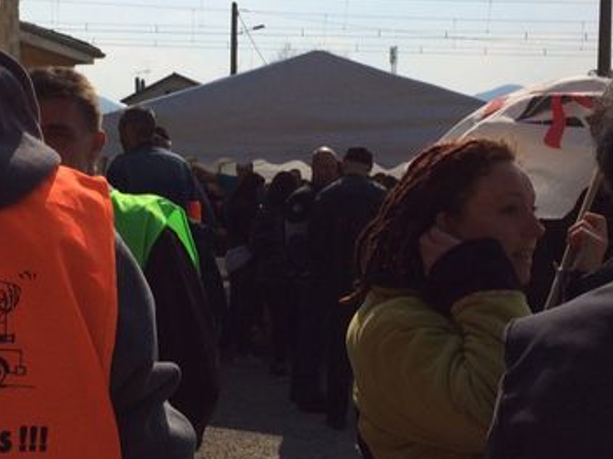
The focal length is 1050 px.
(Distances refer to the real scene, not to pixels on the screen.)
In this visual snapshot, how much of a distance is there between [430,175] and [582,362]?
98 centimetres

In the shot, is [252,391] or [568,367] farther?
[252,391]

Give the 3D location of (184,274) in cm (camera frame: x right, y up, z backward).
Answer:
(-27, -10, -228)

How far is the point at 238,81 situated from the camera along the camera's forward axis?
365 inches

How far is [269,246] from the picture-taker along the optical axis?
9009 mm

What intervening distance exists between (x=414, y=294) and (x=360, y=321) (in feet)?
0.44

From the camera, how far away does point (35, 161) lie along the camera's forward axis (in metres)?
1.30

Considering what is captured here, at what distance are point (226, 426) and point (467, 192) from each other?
5.27m

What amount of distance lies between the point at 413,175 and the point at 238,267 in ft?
23.6

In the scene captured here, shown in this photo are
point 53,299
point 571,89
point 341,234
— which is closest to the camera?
point 53,299

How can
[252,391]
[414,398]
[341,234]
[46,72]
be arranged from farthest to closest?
[252,391]
[341,234]
[46,72]
[414,398]

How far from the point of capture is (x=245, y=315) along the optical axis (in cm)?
969

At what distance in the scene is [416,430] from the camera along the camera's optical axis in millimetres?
2137

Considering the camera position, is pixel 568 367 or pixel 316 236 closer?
pixel 568 367

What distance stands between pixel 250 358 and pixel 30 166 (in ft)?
28.9

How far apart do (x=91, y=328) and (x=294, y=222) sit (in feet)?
22.8

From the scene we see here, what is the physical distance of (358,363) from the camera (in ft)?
7.43

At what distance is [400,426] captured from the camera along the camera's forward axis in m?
2.18

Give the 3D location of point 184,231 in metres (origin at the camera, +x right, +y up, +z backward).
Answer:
(-0.28, 0.00, -2.39)

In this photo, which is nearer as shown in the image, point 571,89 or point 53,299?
point 53,299

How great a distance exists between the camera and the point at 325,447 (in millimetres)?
6891

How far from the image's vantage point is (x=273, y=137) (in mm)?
9202

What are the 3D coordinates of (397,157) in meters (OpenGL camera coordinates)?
(0.75, 0.60, -8.82)
